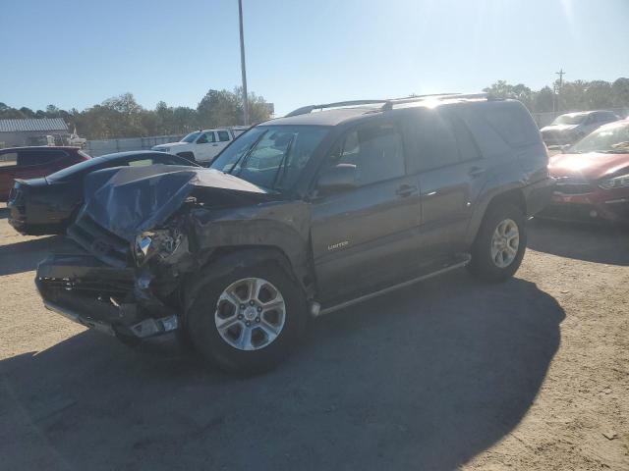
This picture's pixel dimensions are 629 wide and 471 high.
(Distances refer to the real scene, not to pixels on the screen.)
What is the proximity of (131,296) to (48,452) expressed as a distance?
41.4 inches

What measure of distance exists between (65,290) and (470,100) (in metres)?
4.42

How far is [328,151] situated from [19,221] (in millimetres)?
6295

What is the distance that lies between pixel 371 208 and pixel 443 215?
938mm

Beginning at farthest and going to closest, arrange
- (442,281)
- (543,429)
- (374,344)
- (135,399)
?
(442,281) → (374,344) → (135,399) → (543,429)

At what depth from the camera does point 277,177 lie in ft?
13.7

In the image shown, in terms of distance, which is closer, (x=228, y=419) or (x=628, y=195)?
(x=228, y=419)

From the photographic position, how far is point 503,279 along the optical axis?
539 cm

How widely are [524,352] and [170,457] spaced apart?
2699 millimetres

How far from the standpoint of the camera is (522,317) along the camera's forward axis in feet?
14.8

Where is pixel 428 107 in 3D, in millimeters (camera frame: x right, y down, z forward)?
(1141, -1278, 4883)

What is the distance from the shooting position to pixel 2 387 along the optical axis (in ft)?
12.2

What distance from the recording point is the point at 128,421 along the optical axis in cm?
320

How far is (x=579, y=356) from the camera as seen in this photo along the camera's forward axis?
375cm

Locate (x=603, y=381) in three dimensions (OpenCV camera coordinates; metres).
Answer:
(2.01, 1.01, 3.40)

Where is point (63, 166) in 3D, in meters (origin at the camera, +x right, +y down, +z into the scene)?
(-6.54, -1.80, 12.76)

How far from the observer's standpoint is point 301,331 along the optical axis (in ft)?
12.5

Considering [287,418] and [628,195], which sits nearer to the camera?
[287,418]

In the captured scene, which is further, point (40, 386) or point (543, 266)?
point (543, 266)

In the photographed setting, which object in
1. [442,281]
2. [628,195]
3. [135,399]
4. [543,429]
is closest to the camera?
[543,429]

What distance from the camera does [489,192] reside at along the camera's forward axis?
16.6ft

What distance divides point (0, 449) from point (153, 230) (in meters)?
1.60

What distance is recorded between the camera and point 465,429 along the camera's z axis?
2.94 m
